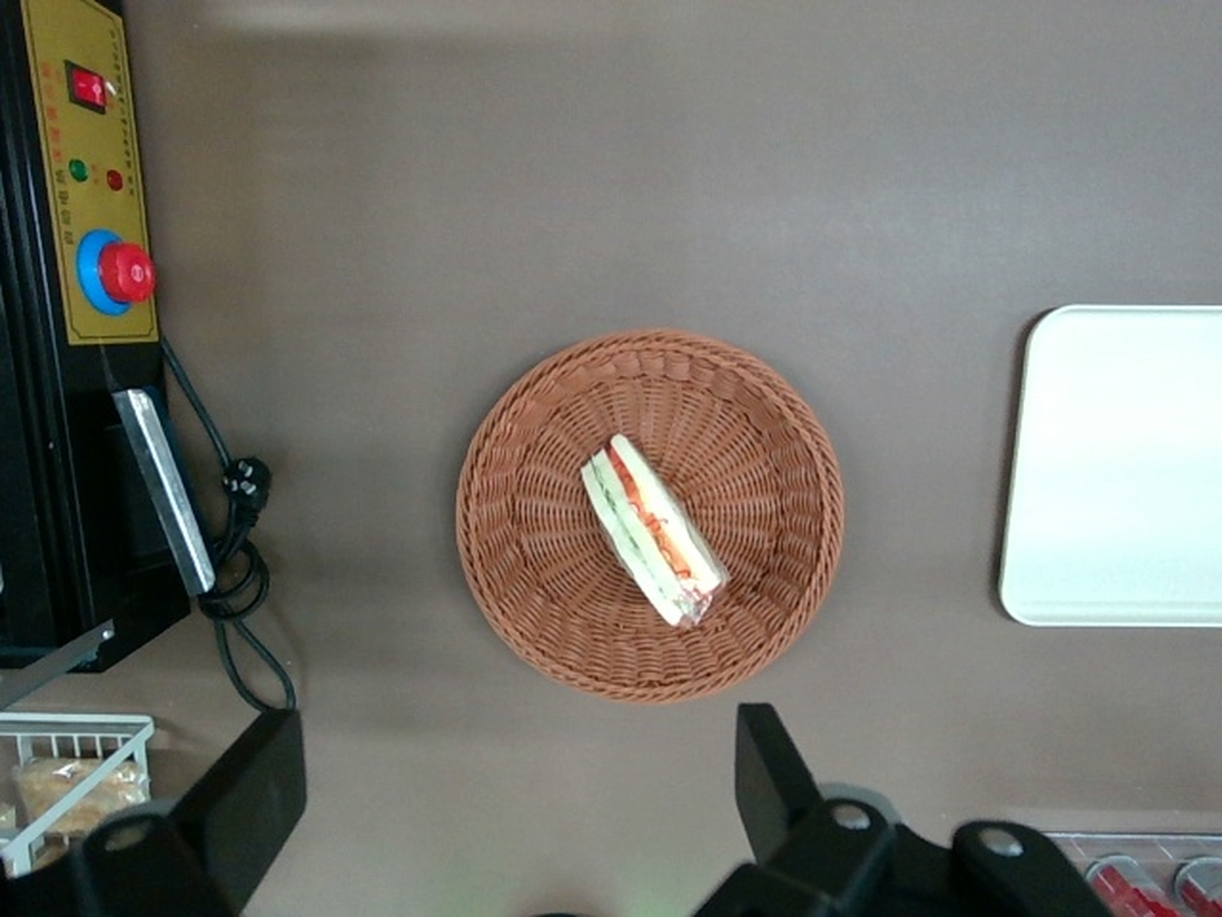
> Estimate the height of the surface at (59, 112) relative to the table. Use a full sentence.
The surface at (59, 112) is 8.9 centimetres above the table.
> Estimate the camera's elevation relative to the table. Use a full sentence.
The lens's height over the table is 60.0 centimetres.
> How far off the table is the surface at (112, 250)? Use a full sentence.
The surface at (112, 250) is 7.0 centimetres above the table.
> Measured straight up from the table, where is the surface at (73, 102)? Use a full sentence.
Measured up from the table, the surface at (73, 102) is at 7.5 centimetres.
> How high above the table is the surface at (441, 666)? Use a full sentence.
Measured up from the table, the surface at (441, 666) is at 0.0 centimetres.
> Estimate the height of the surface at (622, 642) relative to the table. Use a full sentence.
The surface at (622, 642) is 1.6 centimetres above the table.
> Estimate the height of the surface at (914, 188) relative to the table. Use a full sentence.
Measured up from the table, the surface at (914, 188) is at 0.0 centimetres.
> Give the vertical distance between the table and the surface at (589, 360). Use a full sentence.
The surface at (589, 360) is 4.6 centimetres above the table.
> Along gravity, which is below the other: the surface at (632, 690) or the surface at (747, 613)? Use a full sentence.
The one that's lower is the surface at (747, 613).
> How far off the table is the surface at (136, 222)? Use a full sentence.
Relative to the table, the height of the surface at (136, 222) is 2.3 centimetres.
